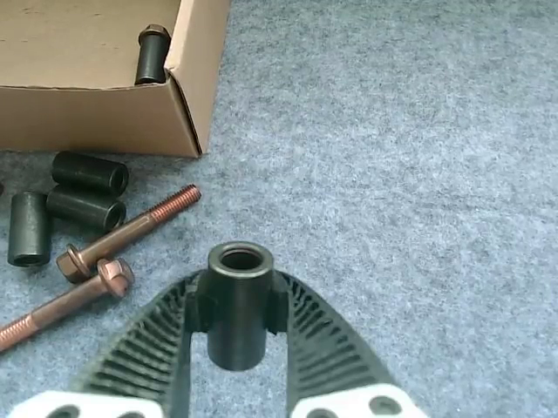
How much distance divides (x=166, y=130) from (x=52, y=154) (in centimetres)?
7.5

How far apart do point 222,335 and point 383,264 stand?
104 mm

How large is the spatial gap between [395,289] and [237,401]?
8.7 cm

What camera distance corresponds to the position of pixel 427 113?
23.1 cm

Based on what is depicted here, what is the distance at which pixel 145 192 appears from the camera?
0.21 meters

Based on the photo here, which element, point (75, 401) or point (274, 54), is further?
point (274, 54)

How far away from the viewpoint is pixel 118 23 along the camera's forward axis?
26.7 cm

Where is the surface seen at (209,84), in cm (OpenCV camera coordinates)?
(-3.6, -6.7, 22.6)

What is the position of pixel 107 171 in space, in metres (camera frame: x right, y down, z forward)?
(-0.084, -0.016, 0.202)

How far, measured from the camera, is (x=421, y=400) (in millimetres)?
168

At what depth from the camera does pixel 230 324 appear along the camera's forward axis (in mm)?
113

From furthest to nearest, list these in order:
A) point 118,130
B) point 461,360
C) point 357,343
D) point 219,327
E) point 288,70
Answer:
point 288,70
point 118,130
point 461,360
point 219,327
point 357,343

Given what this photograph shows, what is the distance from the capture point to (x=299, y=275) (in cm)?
19.2

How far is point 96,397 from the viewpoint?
7.2cm

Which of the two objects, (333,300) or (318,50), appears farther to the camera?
(318,50)

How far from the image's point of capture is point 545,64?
0.24 metres

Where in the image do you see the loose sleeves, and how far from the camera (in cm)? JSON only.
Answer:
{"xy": [91, 172], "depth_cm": 20.2}

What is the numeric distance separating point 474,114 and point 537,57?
6.5 cm

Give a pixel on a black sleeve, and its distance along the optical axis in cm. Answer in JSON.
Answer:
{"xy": [237, 301], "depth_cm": 10.9}
